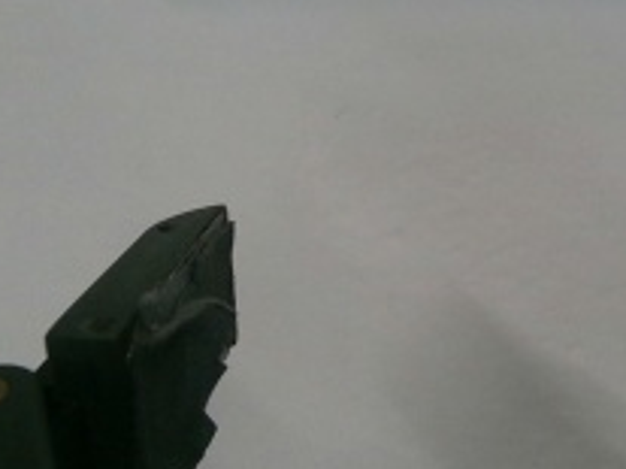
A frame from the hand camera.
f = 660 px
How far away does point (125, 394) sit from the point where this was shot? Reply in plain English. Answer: It's 2.8 inches away.
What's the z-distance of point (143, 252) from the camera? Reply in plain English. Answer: It's roughly 3.4 inches from the lens.
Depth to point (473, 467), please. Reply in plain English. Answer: That's 5.0 inches.
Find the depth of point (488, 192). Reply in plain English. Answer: Roughly 6.0 inches.
